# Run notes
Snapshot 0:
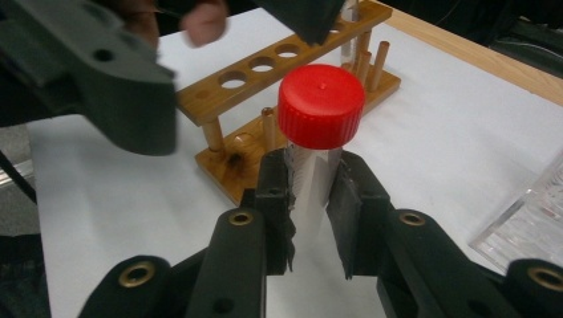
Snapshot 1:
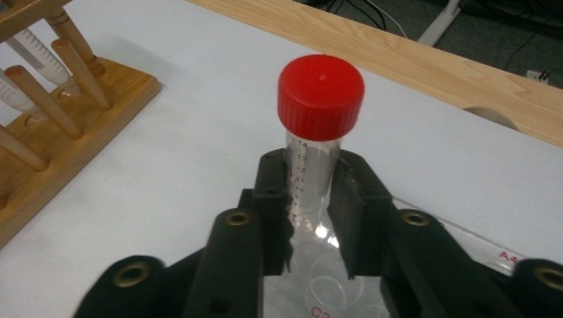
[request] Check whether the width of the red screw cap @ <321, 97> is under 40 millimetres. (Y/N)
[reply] Y
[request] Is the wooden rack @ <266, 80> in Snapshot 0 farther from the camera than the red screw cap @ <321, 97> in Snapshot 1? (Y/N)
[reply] Y
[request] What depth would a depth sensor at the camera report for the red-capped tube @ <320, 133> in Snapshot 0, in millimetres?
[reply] approximately 57 millimetres
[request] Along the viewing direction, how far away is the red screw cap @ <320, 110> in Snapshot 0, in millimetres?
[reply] approximately 53 millimetres
